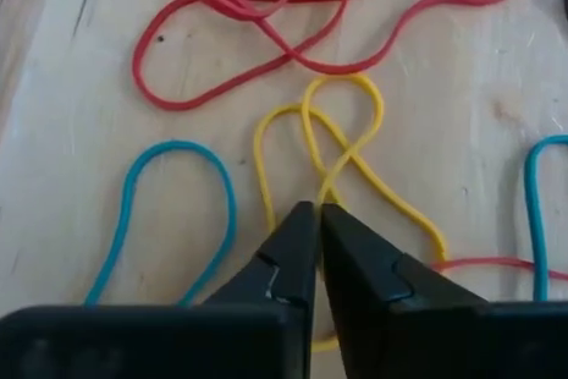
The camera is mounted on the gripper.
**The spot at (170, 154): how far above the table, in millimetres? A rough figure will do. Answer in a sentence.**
Its height is 0 mm.

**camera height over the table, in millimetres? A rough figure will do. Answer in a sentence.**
It's 112 mm up.

